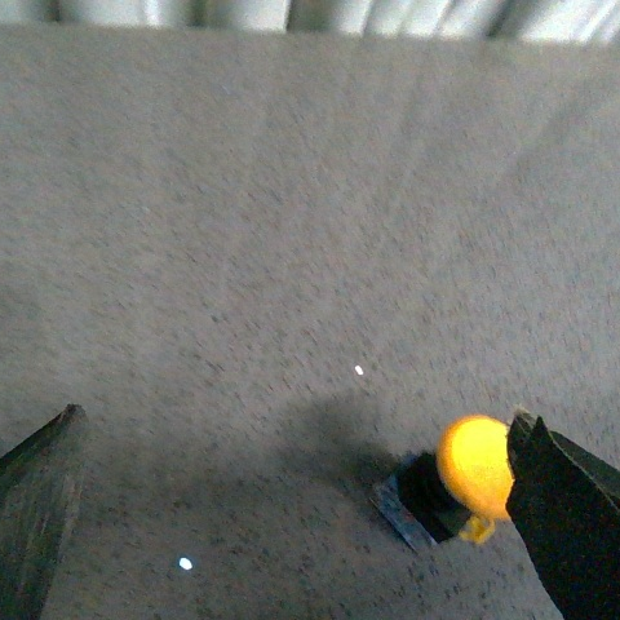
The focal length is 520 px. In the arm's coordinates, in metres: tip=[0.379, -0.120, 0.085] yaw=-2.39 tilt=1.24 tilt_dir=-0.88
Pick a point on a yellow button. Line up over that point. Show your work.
Yellow button: at (473, 461)
Going straight down, the gripper lands at: (202, 599)
Gap right in the image ≈ 0.086 m
Gap up in the image ≈ 0.032 m
Image right, in the arm's axes = (cos(yaw), sin(yaw)) = (cos(-2.39), sin(-2.39)) = (-0.731, -0.683)
Image up, in the arm's axes = (-sin(yaw), cos(yaw)) = (0.683, -0.731)
Move = gap right * image right + gap up * image up = 0.086 * (-0.731, -0.683) + 0.032 * (0.683, -0.731) = (-0.041, -0.082) m
Goal = tip + move = (0.379, -0.120) + (-0.041, -0.082) = (0.338, -0.202) m
Length of the move = sqrt((-0.041)^2 + (-0.082)^2) = 0.092 m
Lined up already (within 0.02 m)? 0.092 >= 0.02, so no
